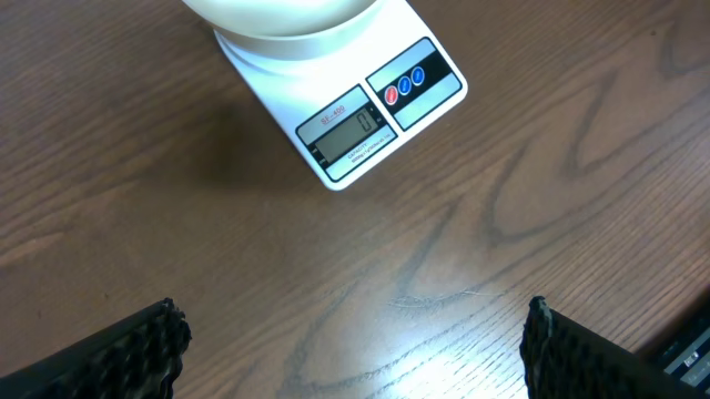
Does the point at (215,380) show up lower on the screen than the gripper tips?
Yes.
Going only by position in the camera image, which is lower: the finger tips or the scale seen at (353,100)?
The finger tips.
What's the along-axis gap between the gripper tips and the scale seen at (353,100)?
23.4 centimeters.
